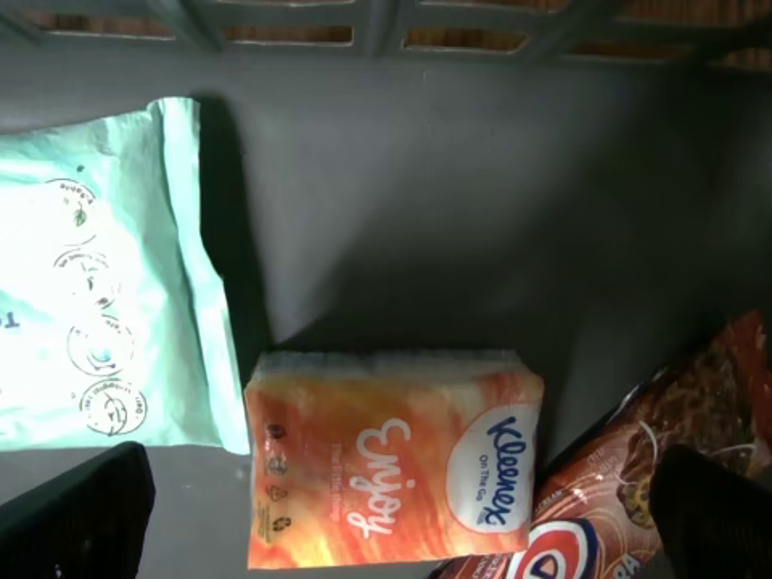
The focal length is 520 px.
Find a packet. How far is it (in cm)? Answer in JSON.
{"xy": [391, 433], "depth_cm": 12.3}
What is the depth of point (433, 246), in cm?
14.2
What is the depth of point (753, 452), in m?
0.158
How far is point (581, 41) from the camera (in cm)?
11.6
